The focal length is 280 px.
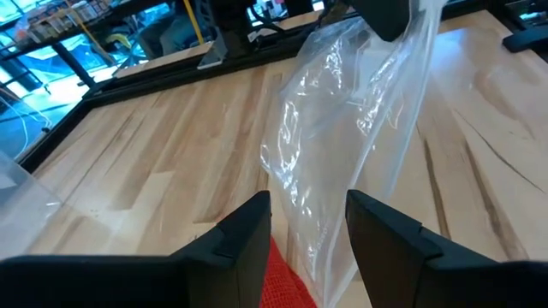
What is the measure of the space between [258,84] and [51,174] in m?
0.366

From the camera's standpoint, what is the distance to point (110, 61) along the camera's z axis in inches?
122.67

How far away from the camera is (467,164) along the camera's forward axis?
226 mm

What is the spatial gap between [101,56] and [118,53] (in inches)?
10.79

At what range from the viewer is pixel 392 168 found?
0.803 ft

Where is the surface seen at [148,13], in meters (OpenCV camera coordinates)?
(-1.118, -1.255, 2.397)

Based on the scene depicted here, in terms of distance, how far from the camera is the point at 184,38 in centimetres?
208.5

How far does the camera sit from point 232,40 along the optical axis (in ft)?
1.518

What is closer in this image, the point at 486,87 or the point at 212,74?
the point at 486,87

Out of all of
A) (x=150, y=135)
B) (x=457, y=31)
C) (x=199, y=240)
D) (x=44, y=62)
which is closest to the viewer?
(x=199, y=240)

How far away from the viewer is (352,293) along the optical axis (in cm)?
18.6

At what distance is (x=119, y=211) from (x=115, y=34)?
3.187 meters

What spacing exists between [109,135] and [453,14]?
0.571 metres

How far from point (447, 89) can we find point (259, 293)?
1.002ft

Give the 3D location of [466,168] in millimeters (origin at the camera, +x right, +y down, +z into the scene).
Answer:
(155, 10, 224)

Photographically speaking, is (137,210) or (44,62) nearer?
(137,210)

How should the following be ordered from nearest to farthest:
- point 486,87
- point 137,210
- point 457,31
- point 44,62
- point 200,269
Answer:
point 200,269 → point 486,87 → point 137,210 → point 457,31 → point 44,62

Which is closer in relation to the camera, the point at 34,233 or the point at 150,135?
the point at 34,233

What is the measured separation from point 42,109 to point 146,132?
3943 mm

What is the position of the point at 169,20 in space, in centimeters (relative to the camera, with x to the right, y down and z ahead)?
(-83.3, -105.3, 212.9)

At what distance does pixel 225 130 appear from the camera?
0.374 m

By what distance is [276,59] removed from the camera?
1.526 ft

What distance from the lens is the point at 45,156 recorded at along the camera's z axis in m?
0.494
